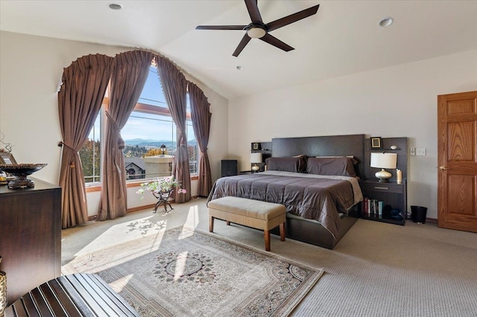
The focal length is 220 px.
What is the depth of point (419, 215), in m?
3.73
